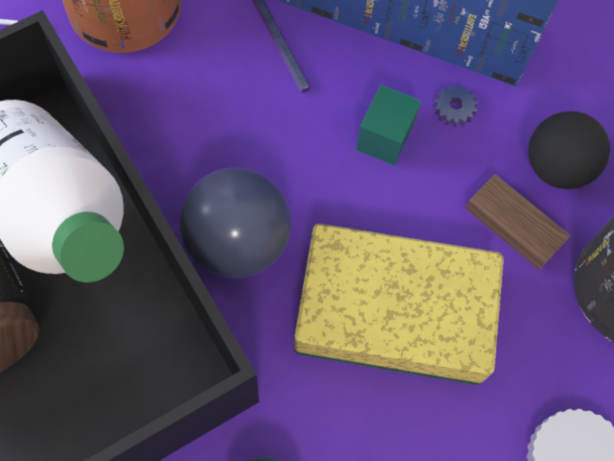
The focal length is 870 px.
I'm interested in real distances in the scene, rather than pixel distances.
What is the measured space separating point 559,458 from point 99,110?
0.329 meters

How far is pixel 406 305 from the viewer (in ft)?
1.666

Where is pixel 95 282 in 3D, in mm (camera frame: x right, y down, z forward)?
(-131, 32, 538)

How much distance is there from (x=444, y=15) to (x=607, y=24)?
0.137 m

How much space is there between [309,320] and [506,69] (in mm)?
224

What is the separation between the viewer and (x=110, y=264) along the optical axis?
40.3cm

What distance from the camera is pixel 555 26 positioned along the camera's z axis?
623 mm

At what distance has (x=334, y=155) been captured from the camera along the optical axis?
580mm

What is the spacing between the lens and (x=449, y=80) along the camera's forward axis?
0.604 metres

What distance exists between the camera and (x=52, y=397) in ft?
1.678

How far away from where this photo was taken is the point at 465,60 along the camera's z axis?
59.9 centimetres

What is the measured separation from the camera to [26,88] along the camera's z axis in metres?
0.572

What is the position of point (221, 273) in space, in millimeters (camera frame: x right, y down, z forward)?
(-50, 25, 510)

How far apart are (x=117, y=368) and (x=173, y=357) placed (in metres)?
0.034

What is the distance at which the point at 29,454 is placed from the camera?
499 mm

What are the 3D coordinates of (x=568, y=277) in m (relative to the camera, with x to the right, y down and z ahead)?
(0.163, 0.029, 0.553)
